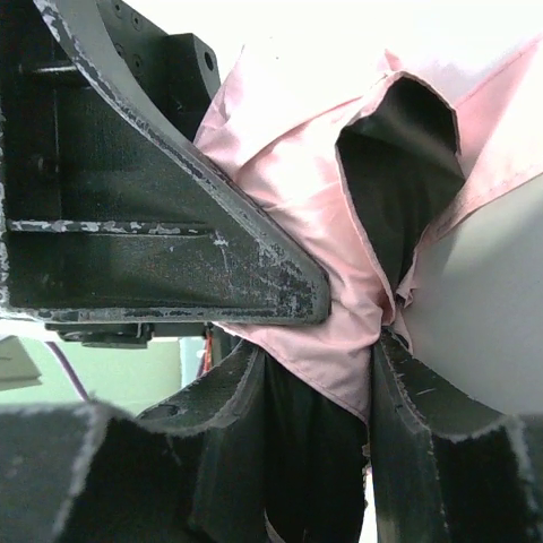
| the pink fabric seen at (300, 204) fingertip range (mm) | 49 |
